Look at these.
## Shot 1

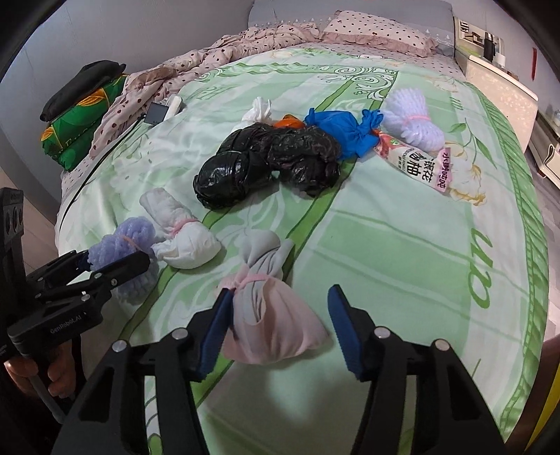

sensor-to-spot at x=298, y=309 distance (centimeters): 10
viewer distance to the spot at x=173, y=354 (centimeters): 6
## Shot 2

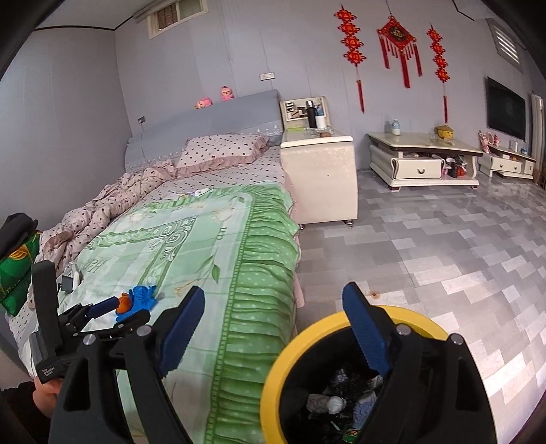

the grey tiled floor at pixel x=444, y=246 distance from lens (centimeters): 100
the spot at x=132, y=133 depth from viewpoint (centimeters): 219
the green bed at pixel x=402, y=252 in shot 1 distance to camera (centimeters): 13
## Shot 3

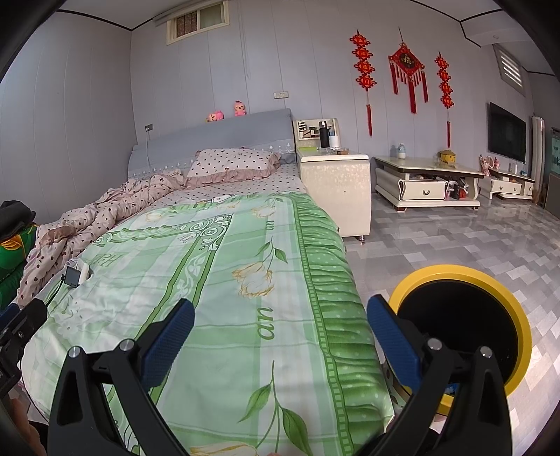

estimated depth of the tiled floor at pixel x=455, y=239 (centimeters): 131
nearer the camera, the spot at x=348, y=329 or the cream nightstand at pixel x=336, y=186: spot at x=348, y=329
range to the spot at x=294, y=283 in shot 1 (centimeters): 14
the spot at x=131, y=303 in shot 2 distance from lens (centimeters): 42
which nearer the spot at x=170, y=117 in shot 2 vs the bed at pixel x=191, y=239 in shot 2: bed at pixel x=191, y=239 in shot 2
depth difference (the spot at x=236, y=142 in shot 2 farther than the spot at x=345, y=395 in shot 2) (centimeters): 131
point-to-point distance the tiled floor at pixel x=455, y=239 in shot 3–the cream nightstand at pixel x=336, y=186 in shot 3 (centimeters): 111
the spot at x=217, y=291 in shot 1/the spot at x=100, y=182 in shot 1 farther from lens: spot at x=100, y=182 in shot 1
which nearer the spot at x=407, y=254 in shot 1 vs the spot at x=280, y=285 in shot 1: spot at x=280, y=285 in shot 1
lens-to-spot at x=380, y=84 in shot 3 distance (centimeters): 182
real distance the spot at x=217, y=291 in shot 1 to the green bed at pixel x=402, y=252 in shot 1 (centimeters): 13
